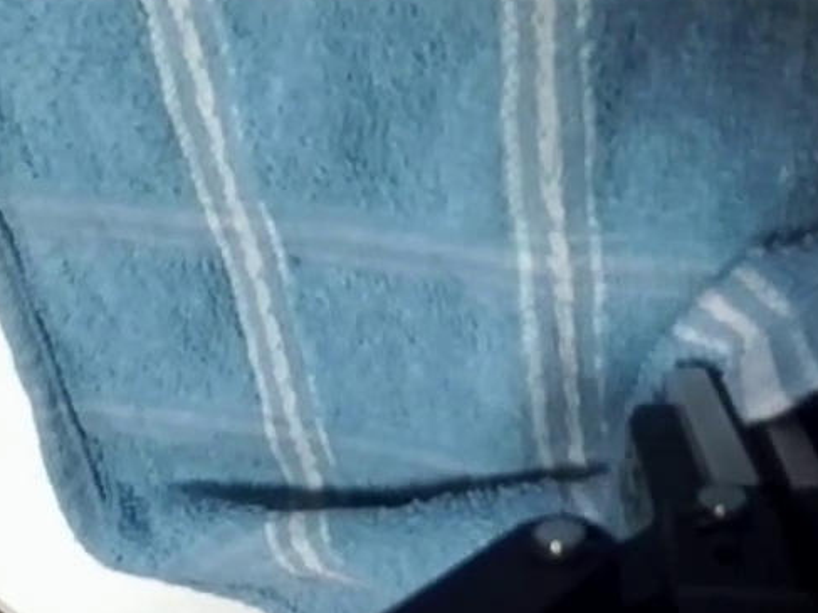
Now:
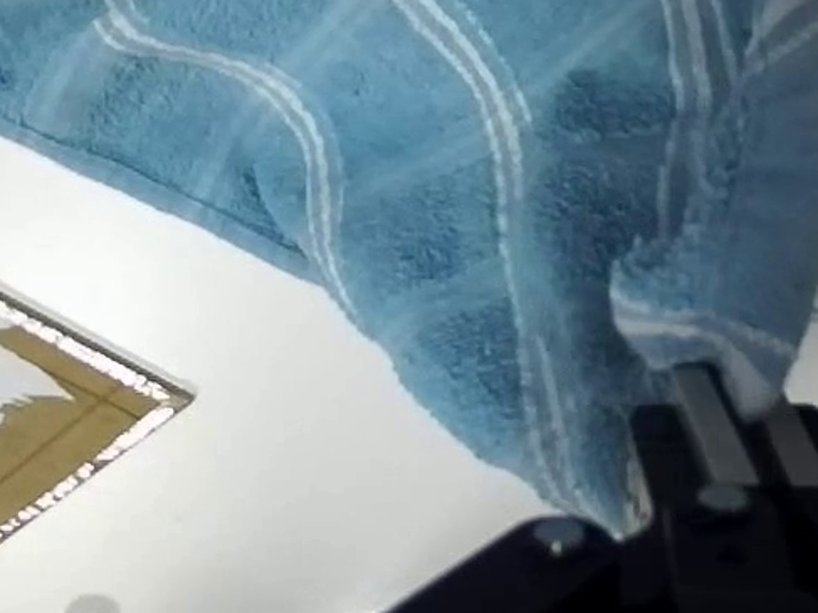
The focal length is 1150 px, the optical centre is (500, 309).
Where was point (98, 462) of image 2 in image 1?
out of view
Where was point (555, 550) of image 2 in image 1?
on the gripper
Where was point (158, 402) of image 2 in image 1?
out of view
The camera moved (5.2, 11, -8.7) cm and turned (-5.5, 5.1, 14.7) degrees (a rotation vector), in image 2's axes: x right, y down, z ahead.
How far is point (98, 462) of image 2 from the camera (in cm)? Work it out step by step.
Same point in image 1: out of view, so can't triangulate
Depth by eye ≈ 49.9 cm
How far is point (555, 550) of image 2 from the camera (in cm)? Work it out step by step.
Same point in image 1: it moves with the camera, so can't triangulate
Depth by eye ≈ 11.9 cm
